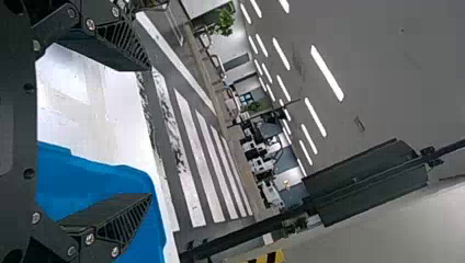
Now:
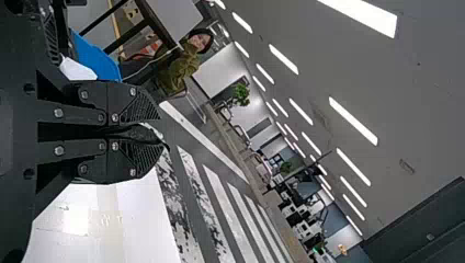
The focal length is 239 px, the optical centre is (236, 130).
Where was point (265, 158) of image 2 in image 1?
[237, 94]
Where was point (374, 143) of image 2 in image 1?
[340, 98]
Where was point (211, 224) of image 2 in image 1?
[175, 145]
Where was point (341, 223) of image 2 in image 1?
[291, 164]
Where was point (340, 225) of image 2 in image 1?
[290, 165]
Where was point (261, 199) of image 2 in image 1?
[225, 132]
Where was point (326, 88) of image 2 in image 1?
[311, 35]
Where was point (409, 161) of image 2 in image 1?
[363, 121]
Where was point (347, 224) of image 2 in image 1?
[296, 165]
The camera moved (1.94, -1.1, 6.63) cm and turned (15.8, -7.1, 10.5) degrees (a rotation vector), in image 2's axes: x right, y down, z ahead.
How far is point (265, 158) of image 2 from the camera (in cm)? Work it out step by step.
In image 1: (237, 94)
Lens distortion: small
Without the rotation = (237, 94) rotated by (-15.8, 7.1, -10.5) degrees = (266, 158)
Parallax in x = 266 - 265 = 1 px, too small to triangulate
Depth by eye: about 814.5 cm
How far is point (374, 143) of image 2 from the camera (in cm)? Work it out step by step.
In image 1: (340, 98)
Lens distortion: small
Without the rotation = (340, 98) rotated by (-15.8, 7.1, -10.5) degrees = (374, 142)
Parallax in y = 142 - 143 = -1 px, too small to triangulate
Depth by eye: about 421.6 cm
